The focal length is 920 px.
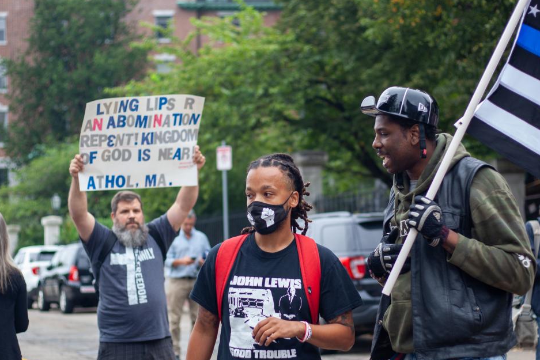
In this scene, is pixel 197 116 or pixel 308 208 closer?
pixel 308 208

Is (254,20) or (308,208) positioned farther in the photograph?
(254,20)

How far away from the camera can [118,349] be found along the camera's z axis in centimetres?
614

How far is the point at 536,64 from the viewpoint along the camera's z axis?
3996 millimetres

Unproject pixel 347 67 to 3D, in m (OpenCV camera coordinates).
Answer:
(1.97, -2.86, 23.66)

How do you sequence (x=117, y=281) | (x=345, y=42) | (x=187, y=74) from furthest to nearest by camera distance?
(x=187, y=74), (x=345, y=42), (x=117, y=281)

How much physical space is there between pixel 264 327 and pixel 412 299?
606mm

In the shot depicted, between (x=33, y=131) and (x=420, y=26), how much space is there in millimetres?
36659

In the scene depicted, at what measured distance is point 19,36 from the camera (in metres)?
54.4

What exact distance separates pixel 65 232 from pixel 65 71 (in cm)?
1598

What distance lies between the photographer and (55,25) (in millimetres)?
51945

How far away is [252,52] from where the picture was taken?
26432 mm

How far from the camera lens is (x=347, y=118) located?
26127 millimetres

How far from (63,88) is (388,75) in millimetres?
32602

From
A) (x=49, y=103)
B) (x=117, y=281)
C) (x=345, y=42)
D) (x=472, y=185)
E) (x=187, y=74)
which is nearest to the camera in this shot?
(x=472, y=185)

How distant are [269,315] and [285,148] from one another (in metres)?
24.4

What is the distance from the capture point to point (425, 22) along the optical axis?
1910cm

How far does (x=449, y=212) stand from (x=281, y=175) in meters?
0.68

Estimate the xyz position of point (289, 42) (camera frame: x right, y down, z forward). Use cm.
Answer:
(55, -384, 2604)

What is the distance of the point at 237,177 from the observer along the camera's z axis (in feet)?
101

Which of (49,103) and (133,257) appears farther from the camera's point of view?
(49,103)

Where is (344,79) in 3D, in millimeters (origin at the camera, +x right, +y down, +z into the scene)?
(2095, -2816, 25928)

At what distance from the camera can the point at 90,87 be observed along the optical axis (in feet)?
173
